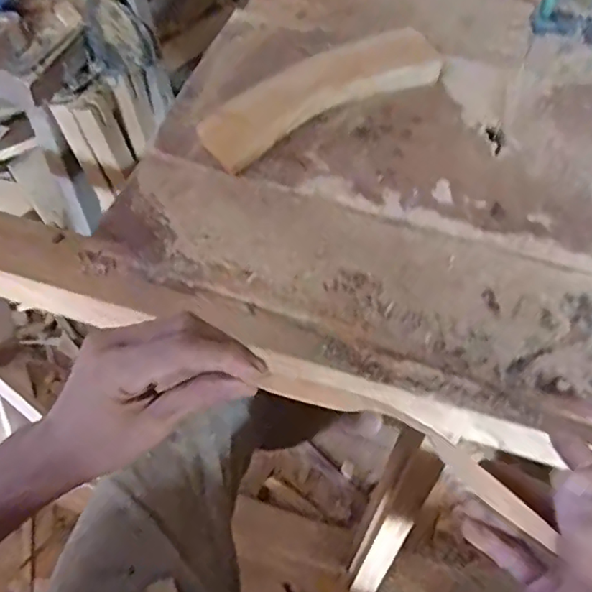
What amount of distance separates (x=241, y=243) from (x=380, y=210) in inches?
5.02

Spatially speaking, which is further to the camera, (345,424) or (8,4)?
(345,424)

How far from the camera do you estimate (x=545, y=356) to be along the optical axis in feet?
1.429

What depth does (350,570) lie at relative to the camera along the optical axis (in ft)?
3.105

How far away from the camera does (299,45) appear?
2.001ft

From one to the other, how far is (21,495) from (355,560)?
72.5 cm

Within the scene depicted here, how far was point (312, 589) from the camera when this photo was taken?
104.0 cm

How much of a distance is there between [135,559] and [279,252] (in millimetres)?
326

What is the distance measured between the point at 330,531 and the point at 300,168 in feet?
2.682

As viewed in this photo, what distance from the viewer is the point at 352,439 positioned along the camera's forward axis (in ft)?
3.553

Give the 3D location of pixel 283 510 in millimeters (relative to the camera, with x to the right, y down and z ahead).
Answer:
(-25, 428, 1107)

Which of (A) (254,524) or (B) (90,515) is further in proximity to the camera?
(A) (254,524)

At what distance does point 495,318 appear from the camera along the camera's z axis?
1.474 feet

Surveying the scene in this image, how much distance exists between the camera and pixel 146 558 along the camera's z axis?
53.1 cm

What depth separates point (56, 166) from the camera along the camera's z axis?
0.951m

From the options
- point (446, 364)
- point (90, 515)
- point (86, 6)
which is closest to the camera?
point (446, 364)

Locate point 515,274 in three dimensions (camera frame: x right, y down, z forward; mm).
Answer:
(186, -19, 469)

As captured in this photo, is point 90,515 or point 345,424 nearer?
point 90,515

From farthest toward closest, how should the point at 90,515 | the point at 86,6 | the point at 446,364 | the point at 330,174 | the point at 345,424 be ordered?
the point at 345,424
the point at 86,6
the point at 90,515
the point at 330,174
the point at 446,364

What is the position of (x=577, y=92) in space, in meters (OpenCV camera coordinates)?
(0.292, -0.211, 0.576)

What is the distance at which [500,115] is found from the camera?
55.4 cm

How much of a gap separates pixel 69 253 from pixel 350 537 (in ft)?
2.442

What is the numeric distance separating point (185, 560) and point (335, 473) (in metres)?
0.624
